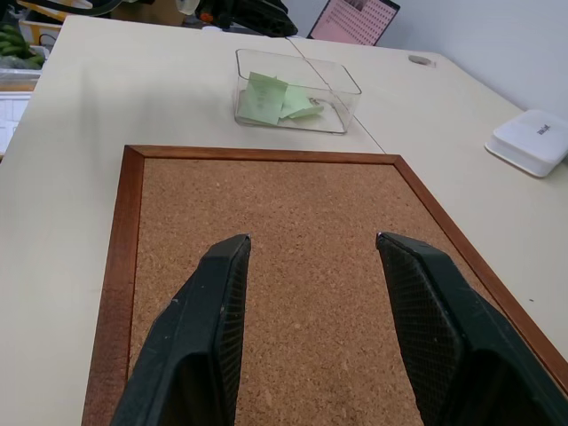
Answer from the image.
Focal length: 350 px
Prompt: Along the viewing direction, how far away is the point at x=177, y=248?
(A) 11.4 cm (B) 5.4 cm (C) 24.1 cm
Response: C

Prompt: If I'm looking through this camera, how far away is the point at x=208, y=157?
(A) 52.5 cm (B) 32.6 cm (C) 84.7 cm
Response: B

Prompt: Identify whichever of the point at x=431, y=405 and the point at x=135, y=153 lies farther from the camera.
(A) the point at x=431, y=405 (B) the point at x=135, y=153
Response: B

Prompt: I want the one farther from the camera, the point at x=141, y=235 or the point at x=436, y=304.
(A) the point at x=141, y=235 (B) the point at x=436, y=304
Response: A

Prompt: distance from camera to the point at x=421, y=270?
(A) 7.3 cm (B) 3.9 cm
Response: A

